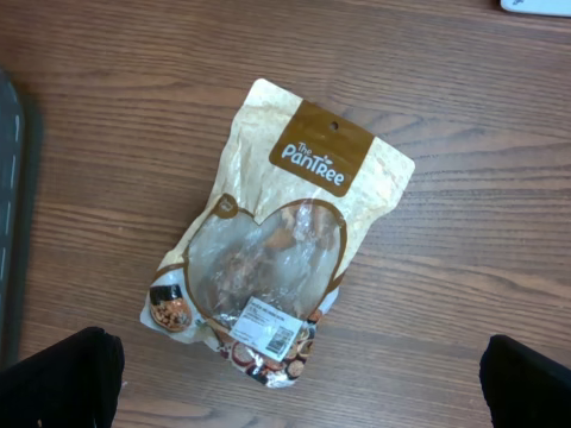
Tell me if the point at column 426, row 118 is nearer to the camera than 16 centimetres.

no

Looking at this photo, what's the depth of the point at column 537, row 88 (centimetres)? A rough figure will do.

32 centimetres

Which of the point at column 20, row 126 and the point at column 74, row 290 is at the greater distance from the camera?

the point at column 74, row 290

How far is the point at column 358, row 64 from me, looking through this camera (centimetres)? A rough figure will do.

33 centimetres

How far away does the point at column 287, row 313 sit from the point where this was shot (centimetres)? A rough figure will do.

31 centimetres

